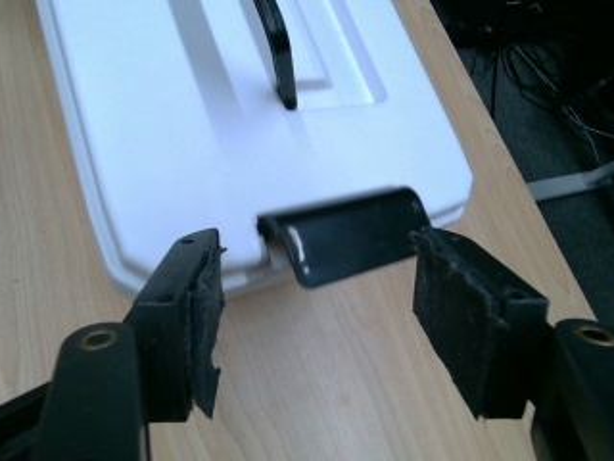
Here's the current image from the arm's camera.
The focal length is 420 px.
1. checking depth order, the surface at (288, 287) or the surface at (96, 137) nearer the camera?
surface at (96, 137)
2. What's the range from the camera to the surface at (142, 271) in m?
0.161
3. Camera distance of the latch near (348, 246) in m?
0.163
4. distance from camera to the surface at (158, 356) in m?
0.068
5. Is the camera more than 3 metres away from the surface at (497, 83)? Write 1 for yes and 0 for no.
0
